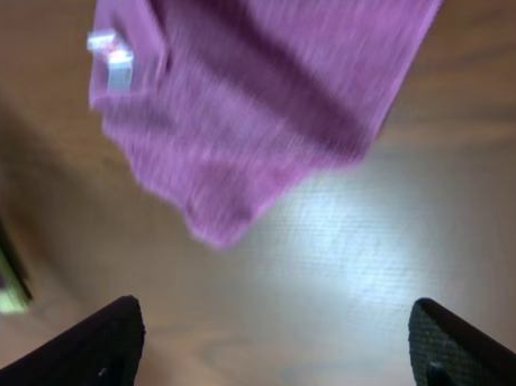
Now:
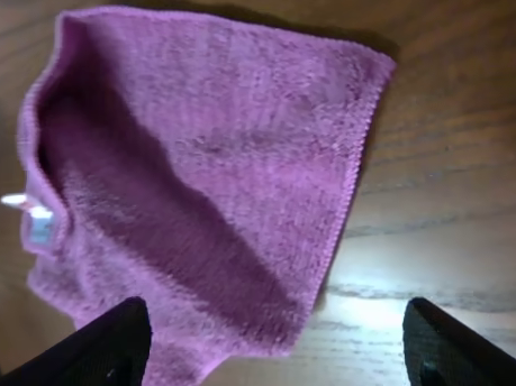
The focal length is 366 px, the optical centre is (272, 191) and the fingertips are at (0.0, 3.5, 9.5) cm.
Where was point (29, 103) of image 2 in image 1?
out of view
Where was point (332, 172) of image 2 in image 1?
[414, 11]
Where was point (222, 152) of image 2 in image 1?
out of view
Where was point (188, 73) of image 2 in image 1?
out of view
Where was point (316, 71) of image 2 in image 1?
out of view
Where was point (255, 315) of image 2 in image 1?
[334, 136]
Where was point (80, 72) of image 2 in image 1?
out of view
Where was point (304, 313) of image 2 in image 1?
[370, 136]
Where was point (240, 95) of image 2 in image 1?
out of view
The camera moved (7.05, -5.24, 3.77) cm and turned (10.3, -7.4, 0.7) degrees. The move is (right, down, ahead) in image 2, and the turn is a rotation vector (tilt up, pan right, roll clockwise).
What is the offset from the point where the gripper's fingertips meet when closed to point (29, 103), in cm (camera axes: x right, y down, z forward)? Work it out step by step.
Same point in image 1: out of view, so can't triangulate
Estimated depth ≈ 17.0 cm
Right of the camera = (x - centre x) × depth / focal length = (29 - 272) × 17.0 / 366 = -11.3 cm
Down from the camera = (y - centre y) × depth / focal length = (103 - 191) × 17.0 / 366 = -4.1 cm
Offset = (right, down, depth) - fingertips = (-11.3, -4.1, 17.0) - (0.0, 3.5, 9.5) = (-11.3, -7.6, 7.5) cm
Between the fingers? no
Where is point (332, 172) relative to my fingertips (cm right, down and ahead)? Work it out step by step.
Same point in image 1: (414, 11)
Lens distortion: small
With the camera's turn undone = (414, 11) rotated by (-10.3, 7.4, -0.7) degrees = (457, 77)
Shift in x = 457 - 332 = 125 px
Pixels from centre = 457 - 272 = 185 px
Depth = (focal length × move right - pixels from centre × move ahead) / shift = (366 × 7.05 - 185 × 3.77) / 125 = (2580.3 - 697.45) / 125 = 1882.85 / 125 = 15.1 cm
Right of the camera = (x - centre x) × depth / focal length = (332 - 272) × 15.1 / 366 = 2.5 cm
Down from the camera = (y - centre y) × depth / focal length = (172 - 191) × 15.1 / 366 = -0.8 cm
Offset = (right, down, depth) - fingertips = (2.5, -0.8, 15.1) - (0.0, 3.5, 9.5) = (2.5, -4.3, 5.6) cm
Between the fingers? no
